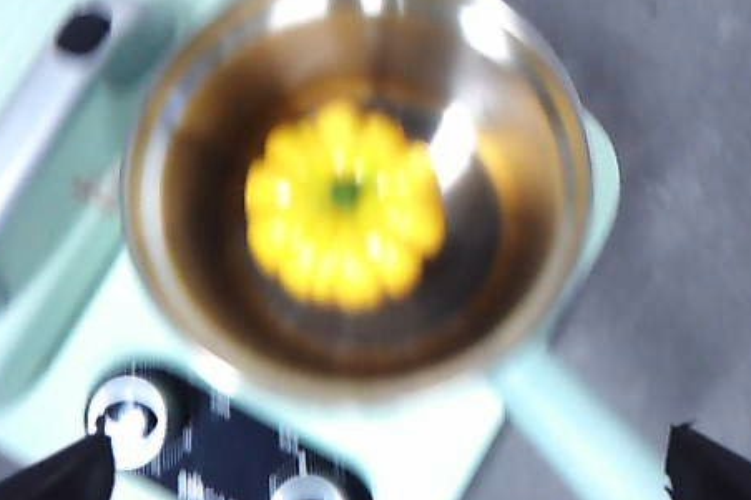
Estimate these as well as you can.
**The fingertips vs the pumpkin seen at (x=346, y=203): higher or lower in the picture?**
Lower

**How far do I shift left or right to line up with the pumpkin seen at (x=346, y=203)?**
Left 1.7 cm

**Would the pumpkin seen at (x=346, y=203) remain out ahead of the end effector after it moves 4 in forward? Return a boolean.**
True

